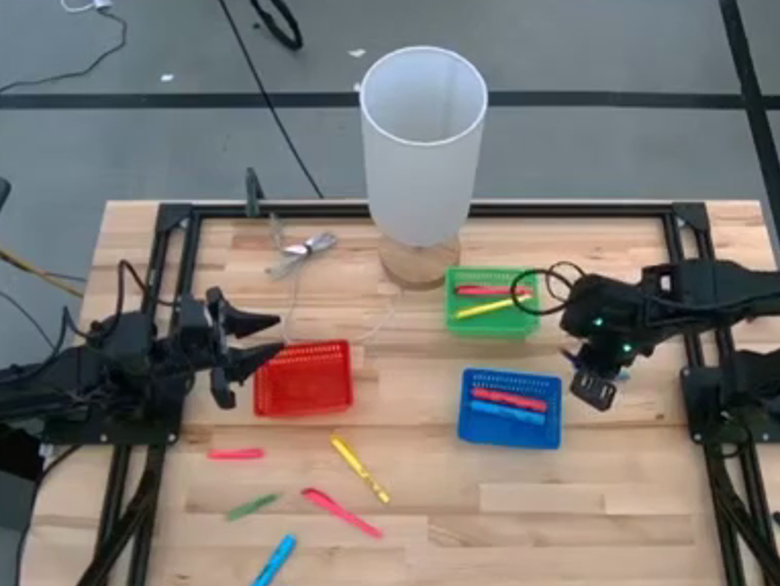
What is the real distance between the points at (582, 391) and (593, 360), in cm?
5.2
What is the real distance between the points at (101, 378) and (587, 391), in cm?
62.6
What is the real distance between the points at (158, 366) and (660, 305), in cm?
63.7
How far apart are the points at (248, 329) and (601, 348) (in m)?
0.490
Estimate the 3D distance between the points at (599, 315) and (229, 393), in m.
0.467
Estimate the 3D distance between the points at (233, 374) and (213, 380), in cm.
3.6
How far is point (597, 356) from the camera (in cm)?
84.5
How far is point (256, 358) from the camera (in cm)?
88.1
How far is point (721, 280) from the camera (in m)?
0.692
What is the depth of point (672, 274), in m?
0.721
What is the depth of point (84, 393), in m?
0.850
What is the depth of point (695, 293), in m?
0.690
